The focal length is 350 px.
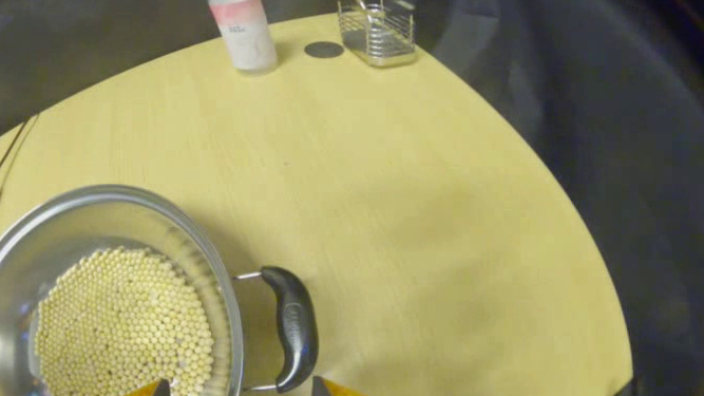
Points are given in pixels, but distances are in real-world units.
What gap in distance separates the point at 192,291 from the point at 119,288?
0.241ft

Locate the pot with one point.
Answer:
(1, 327)

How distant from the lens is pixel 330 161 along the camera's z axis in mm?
329

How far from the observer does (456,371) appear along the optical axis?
0.718 ft

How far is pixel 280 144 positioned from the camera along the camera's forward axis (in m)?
0.343

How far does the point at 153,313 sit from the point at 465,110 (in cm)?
41.0

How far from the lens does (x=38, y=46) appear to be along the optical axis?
31.3 centimetres

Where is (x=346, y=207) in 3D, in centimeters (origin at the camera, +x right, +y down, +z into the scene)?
(-0.4, 0.9, 29.8)

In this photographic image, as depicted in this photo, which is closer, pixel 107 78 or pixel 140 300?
pixel 140 300

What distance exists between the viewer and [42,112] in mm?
413

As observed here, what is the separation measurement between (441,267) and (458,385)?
0.347ft

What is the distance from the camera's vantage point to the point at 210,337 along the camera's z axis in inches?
8.62

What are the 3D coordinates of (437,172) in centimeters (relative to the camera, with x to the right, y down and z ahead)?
(8.5, -2.9, 32.6)

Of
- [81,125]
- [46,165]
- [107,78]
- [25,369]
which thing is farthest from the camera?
[107,78]

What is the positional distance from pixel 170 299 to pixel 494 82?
0.828m

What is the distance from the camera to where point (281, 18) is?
0.519 m

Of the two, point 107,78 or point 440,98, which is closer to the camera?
point 440,98

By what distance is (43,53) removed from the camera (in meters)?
0.329
